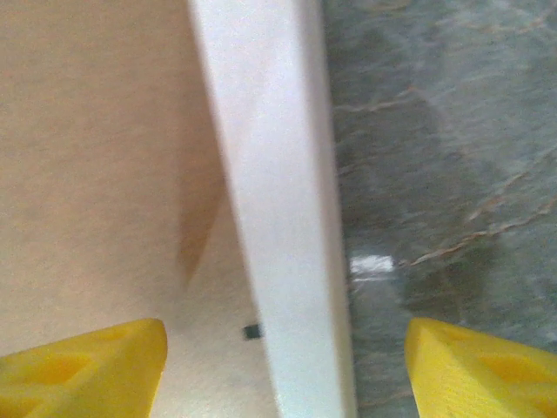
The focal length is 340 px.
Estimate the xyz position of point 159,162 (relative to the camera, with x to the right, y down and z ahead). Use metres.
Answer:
(-0.035, -0.013, 0.097)

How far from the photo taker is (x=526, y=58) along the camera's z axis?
0.228 feet

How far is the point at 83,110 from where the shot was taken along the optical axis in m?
0.096

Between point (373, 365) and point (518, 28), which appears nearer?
point (518, 28)

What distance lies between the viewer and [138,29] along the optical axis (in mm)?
86

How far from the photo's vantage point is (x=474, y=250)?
0.089 metres

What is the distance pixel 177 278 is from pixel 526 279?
10.2cm

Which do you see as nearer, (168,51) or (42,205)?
(168,51)

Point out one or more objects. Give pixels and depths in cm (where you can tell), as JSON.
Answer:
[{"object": "white rail", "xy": [278, 218]}, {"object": "board", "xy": [96, 156], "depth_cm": 10.1}]

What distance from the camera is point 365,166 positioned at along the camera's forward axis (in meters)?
0.087

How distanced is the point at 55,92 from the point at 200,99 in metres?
0.044

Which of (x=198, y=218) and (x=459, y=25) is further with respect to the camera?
(x=198, y=218)

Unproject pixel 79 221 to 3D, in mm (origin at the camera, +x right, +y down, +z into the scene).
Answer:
(-67, 5, 112)

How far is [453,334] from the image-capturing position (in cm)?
8.0

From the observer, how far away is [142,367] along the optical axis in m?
0.082

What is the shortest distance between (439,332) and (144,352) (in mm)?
71

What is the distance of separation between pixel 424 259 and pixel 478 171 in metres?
0.027

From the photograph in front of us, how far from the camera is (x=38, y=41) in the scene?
3.62 inches
